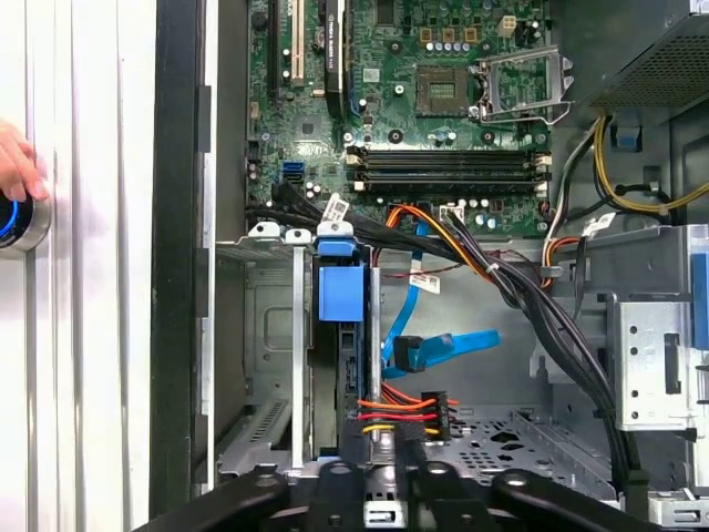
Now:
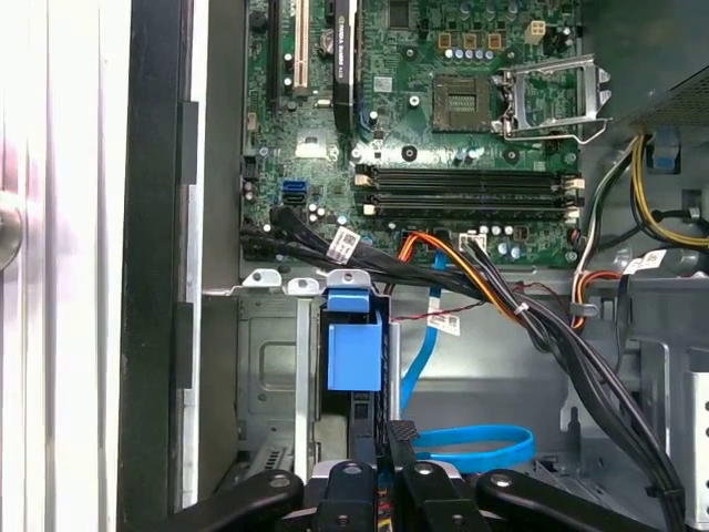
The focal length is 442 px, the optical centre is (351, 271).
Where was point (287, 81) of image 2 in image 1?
[285, 73]
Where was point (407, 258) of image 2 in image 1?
[392, 226]
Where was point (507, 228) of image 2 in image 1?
[484, 201]
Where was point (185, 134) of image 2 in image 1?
[201, 112]
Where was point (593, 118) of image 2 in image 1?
[558, 101]
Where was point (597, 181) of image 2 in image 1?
[565, 159]
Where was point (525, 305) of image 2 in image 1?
[496, 265]
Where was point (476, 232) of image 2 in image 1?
[455, 204]
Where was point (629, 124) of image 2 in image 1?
[590, 106]
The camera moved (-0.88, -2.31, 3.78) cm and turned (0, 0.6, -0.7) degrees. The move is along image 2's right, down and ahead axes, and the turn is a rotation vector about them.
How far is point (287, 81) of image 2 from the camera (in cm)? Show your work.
Match in image 1: (285, 73)
Lens distortion: small
Without the rotation = (285, 73) rotated by (0, -0.6, 0.7) degrees = (283, 72)
Parallax in y = 72 - 81 = -9 px, too small to triangulate
Depth ≈ 31.0 cm
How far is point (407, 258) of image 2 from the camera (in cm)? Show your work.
Match in image 1: (392, 226)
Lens distortion: small
Without the rotation = (392, 226) rotated by (0, -0.6, 0.7) degrees = (388, 227)
Parallax in y = 227 - 258 = -31 px
Pixels from centre = 227 - 271 = -44 px
Depth = (focal length * move down - pixels from centre * move ahead) / parallax = (442 * (-2.31) - (-44) * 3.78) / (-31) = (-1021.02 - (-166.32)) / (-31) = -854.7 / (-31) = 27.6 cm
